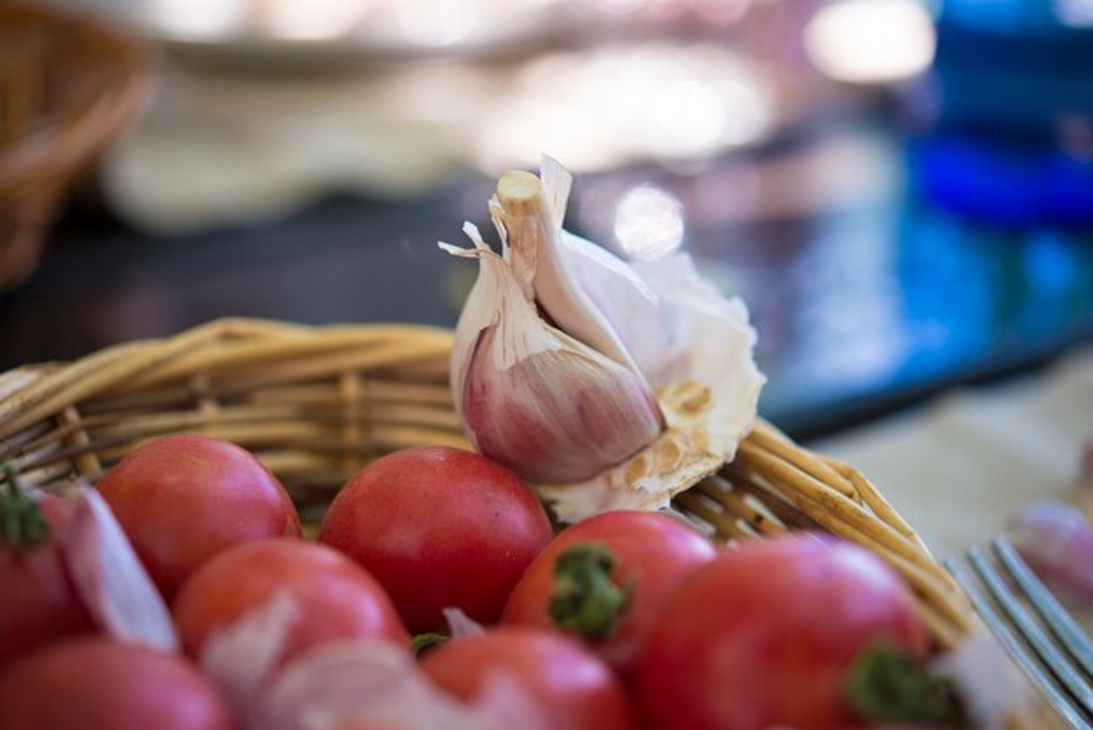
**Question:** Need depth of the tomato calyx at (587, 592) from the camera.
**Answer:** Roughly 0.340 metres.

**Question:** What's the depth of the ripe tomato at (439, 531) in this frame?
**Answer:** Roughly 0.382 metres.

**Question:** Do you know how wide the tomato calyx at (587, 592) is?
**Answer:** Roughly 0.016 metres.

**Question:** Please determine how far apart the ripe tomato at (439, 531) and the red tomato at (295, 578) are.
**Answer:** Roughly 0.053 metres.

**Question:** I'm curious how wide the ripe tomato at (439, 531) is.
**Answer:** Roughly 0.041 metres.

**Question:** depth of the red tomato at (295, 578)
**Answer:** Roughly 0.334 metres.

